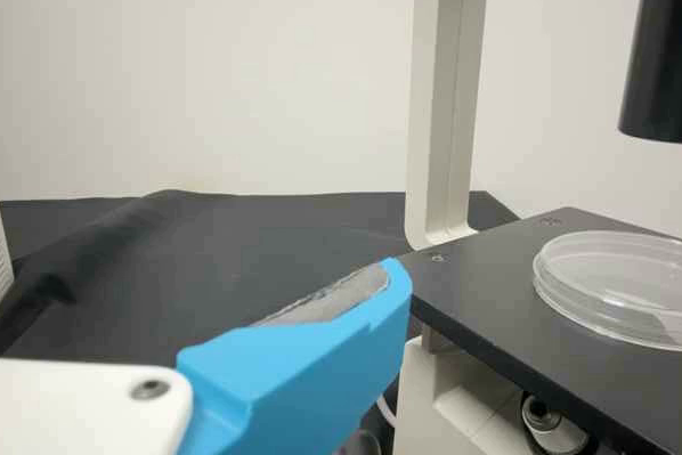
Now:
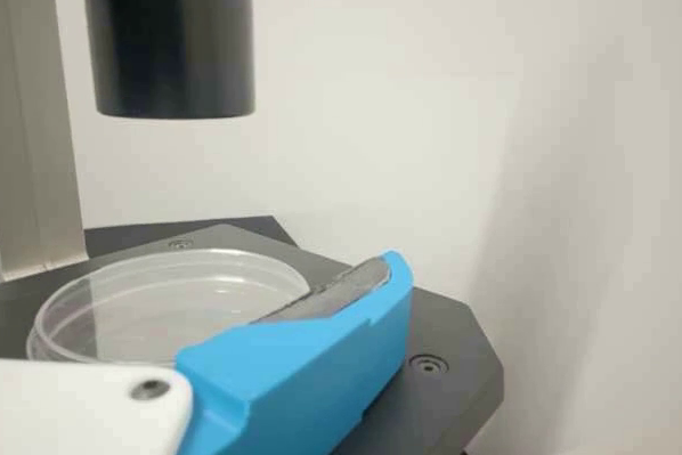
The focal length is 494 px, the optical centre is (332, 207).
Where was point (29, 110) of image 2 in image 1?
[454, 159]
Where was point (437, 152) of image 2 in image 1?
out of view
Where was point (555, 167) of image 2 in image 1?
out of view
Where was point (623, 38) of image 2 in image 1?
out of view
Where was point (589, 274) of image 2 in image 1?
out of view
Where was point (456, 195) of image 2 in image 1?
out of view
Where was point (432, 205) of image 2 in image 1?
out of view
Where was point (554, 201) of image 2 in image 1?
out of view
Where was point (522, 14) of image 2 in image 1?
out of view
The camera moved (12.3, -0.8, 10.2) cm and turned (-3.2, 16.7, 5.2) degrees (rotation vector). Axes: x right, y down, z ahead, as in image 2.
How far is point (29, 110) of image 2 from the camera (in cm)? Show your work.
Same point in image 1: (454, 159)
Lens distortion: small
Without the rotation = (454, 159) rotated by (3.2, -16.7, -5.2) degrees = (302, 128)
Parallax in x = 302 - 29 = 273 px
Pixels from centre = 302 - 332 = -30 px
Depth = (focal length * move right - pixels from centre * move ahead) / parallax = (494 * 12.3 - (-30) * 10.2) / 273 = (6076.2 - (-306)) / 273 = 6382.2 / 273 = 23.4 cm
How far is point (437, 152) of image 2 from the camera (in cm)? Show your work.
Same point in image 1: out of view, so can't triangulate
Depth ~ 51.4 cm
